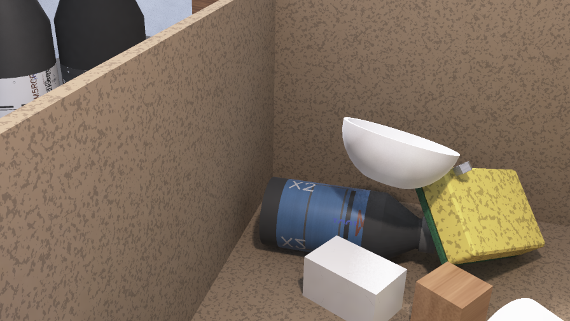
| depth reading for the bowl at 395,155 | 41.5 centimetres |
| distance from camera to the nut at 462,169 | 46.1 centimetres |
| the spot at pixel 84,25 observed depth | 48.9 centimetres |
